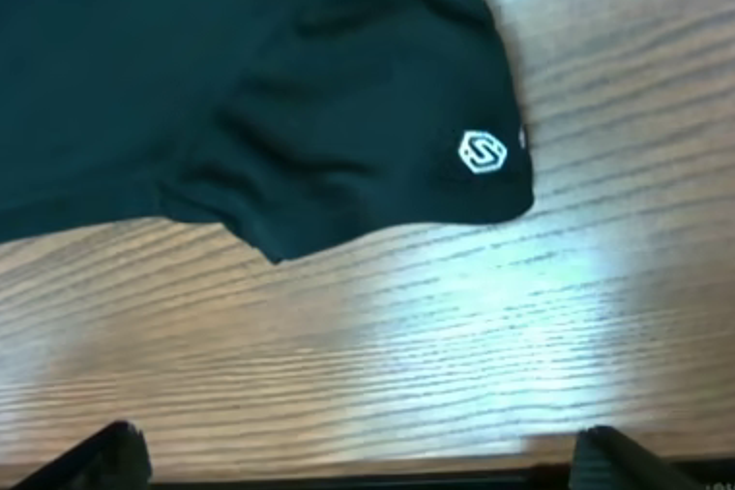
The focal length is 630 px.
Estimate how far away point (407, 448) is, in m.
0.34
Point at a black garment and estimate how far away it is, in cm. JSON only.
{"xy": [57, 55], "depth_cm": 29.1}
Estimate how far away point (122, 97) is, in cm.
29.1
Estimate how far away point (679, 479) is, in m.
0.07
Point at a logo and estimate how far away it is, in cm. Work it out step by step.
Pixel: (482, 152)
Edge pixels: (461, 143), (503, 164)
Span in pixels = √((503 − 461)² + (164 − 143)²) = 47 px
True span ≈ 1.8 cm
Distance from the camera = focal length × true span ÷ span in pixels = 630 × 1.8 ÷ 47 = 24.1 cm
